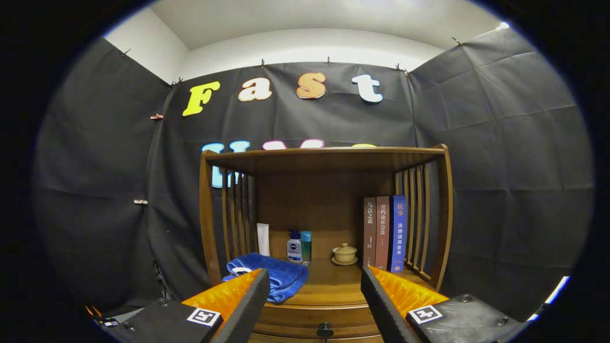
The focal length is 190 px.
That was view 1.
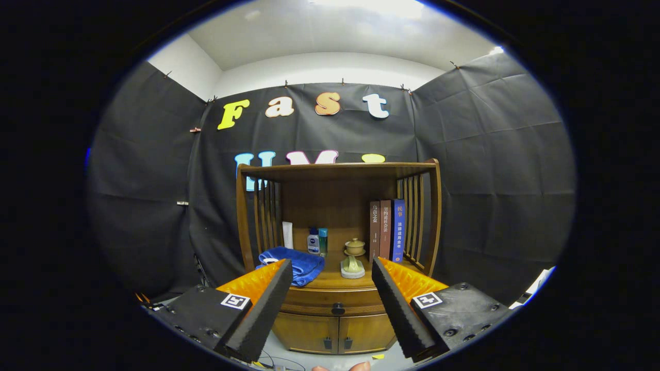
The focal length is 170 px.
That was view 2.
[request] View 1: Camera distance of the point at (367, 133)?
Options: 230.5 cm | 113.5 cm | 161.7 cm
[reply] 113.5 cm
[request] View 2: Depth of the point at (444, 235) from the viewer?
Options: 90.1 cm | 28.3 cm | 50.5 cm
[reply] 90.1 cm
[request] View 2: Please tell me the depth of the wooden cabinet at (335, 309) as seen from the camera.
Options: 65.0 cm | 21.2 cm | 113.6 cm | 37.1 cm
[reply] 37.1 cm
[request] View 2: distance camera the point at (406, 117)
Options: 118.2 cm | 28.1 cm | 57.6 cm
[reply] 118.2 cm
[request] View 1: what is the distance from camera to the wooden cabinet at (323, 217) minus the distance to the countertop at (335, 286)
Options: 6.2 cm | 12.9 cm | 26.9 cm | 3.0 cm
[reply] 26.9 cm
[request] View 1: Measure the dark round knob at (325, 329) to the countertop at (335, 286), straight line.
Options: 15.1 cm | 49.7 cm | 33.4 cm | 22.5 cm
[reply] 15.1 cm
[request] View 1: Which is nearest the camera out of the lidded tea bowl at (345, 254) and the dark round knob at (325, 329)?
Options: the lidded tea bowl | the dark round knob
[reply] the dark round knob
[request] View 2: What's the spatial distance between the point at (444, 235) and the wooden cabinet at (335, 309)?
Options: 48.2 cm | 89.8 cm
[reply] 89.8 cm
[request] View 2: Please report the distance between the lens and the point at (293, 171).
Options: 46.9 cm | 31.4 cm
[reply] 46.9 cm
